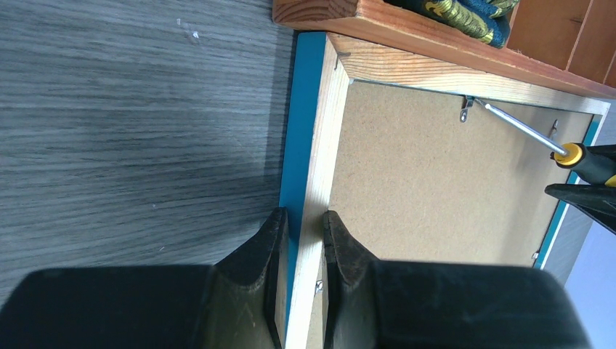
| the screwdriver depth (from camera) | 9.8 inches |
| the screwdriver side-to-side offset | 9.2 inches to the right |
